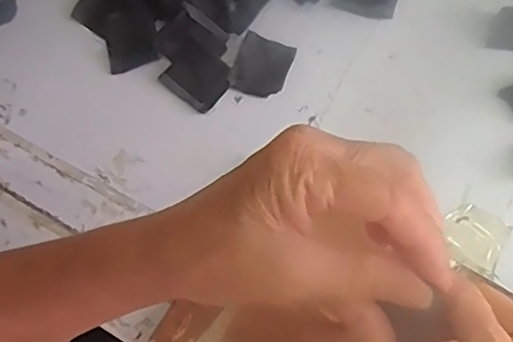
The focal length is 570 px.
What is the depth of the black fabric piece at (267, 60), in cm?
50.5
